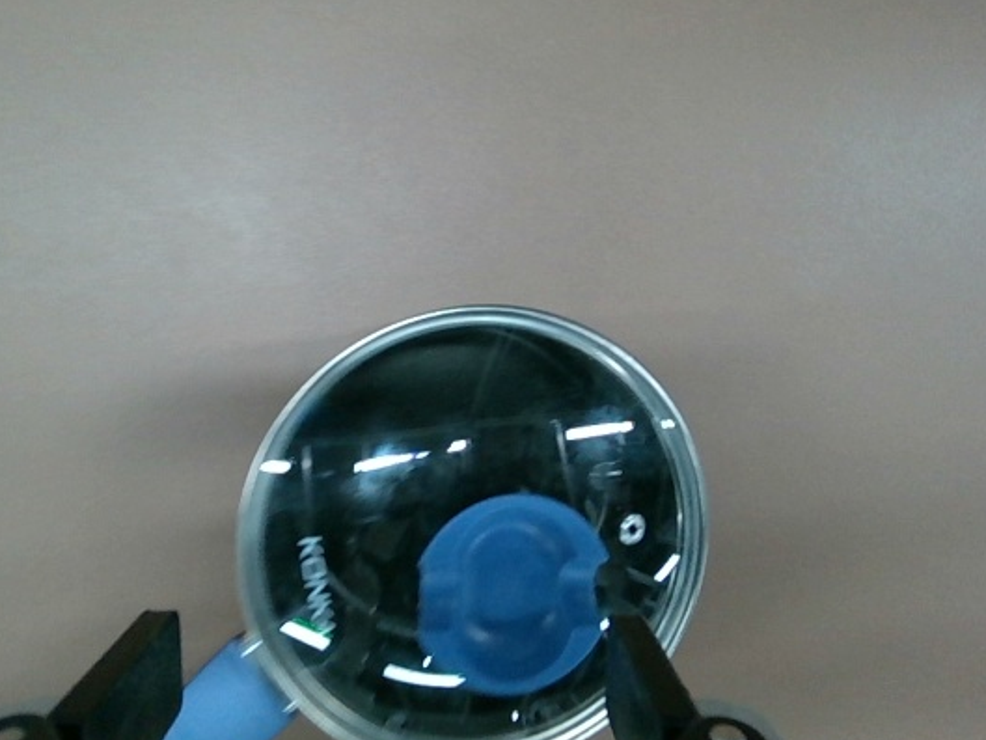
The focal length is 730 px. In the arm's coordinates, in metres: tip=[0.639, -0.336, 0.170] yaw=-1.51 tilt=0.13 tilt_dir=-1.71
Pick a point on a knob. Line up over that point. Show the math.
Knob: at (511, 593)
Going straight down, the gripper lands at: (378, 499)
Gap right in the picture ≈ 0.035 m
Gap up in the picture ≈ -0.013 m
Picture right, in the arm's axes = (cos(yaw), sin(yaw)) = (cos(-1.51), sin(-1.51)) = (0.061, -0.998)
Picture up, in the arm's axes = (-sin(yaw), cos(yaw)) = (0.998, 0.061)
Move = gap right × picture right + gap up × picture up = 0.035 × (0.061, -0.998) + (-0.013) × (0.998, 0.061) = (-0.011, -0.036) m
Goal = tip + move = (0.639, -0.336) + (-0.011, -0.036) = (0.628, -0.372) m
Length of the move = √((-0.011)² + (-0.036)²) = 0.038 m
Lined up before the move (within 0.02 m)? 0.038 ≥ 0.02, so no
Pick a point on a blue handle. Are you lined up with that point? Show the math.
Blue handle: at (213, 739)
Going straight down, the gripper lands at: (378, 499)
Gap right in the picture ≈ -0.061 m
Gap up in the picture ≈ -0.083 m
Picture right, in the arm's axes = (cos(yaw), sin(yaw)) = (cos(-1.51), sin(-1.51)) = (0.061, -0.998)
Picture up, in the arm's axes = (-sin(yaw), cos(yaw)) = (0.998, 0.061)
Move = gap right × picture right + gap up × picture up = -0.061 × (0.061, -0.998) + (-0.083) × (0.998, 0.061) = (-0.087, 0.056) m
Goal = tip + move = (0.639, -0.336) + (-0.087, 0.056) = (0.552, -0.280) m
Length of the move = √((-0.087)² + 0.056²) = 0.103 m
Lined up (within 0.02 m)? 0.103 ≥ 0.02, so no
